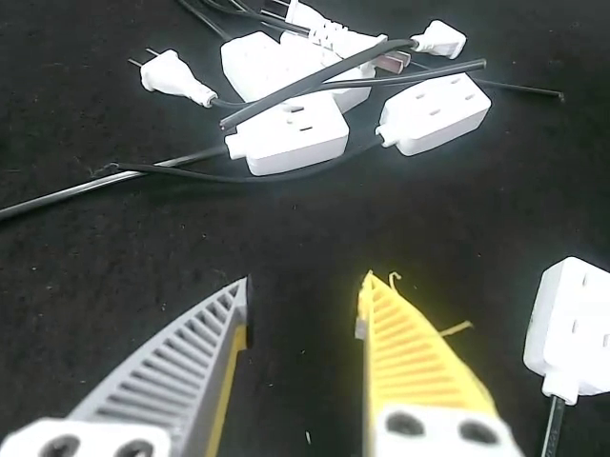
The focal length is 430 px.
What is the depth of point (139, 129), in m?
0.216
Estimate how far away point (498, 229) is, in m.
0.205
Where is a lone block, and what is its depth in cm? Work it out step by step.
Pixel: (576, 328)
Edges: (566, 257), (566, 404)
Size in pixels = 404 − 257 = 147 px
Actual size ≈ 5.7 cm
Depth = focal length × actual size ÷ size in pixels = 430 × 5.7 ÷ 147 = 16.7 cm
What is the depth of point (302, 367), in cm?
16.7
